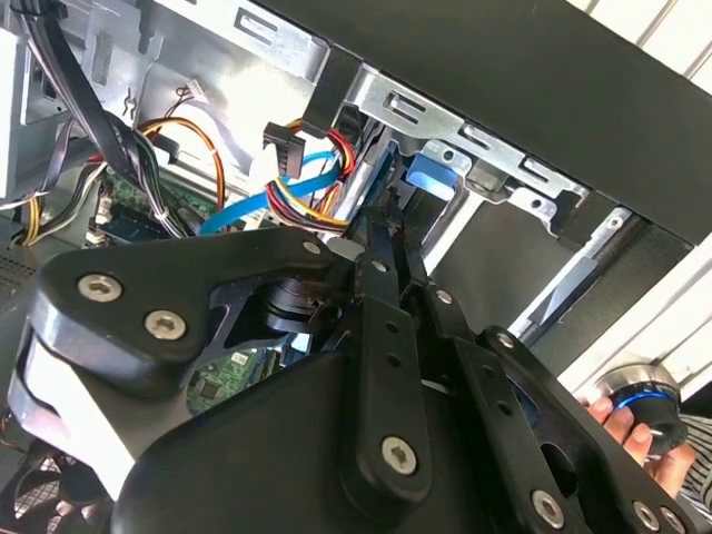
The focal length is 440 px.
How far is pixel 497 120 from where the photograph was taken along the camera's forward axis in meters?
0.12

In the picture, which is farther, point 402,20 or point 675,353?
point 675,353

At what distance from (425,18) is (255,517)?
0.12 m

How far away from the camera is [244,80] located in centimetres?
28.8

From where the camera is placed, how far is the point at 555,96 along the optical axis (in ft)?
0.40

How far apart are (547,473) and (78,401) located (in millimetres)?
75

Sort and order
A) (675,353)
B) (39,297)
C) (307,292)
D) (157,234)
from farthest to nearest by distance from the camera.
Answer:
1. (675,353)
2. (157,234)
3. (307,292)
4. (39,297)

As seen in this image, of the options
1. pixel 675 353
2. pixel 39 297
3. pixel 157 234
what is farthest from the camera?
pixel 675 353

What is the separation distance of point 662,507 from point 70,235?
15.58 inches

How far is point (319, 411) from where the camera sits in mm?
72

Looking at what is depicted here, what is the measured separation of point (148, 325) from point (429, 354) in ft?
0.22

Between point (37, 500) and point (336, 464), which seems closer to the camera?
point (336, 464)

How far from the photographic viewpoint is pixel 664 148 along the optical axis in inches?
4.95

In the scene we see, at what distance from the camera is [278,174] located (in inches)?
6.44

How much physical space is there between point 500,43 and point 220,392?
38.9 cm

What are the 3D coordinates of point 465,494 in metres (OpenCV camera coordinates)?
(0.018, 0.037, 0.070)

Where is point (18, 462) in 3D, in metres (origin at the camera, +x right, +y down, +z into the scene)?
(-0.258, 0.152, 0.335)

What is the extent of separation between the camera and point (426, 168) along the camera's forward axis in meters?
0.15

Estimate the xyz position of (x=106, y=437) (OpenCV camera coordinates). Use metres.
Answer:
(-0.035, 0.025, 0.063)

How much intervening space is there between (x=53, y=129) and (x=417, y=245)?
20.3 centimetres

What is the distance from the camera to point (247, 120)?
0.986 ft

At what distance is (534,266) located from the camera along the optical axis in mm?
195
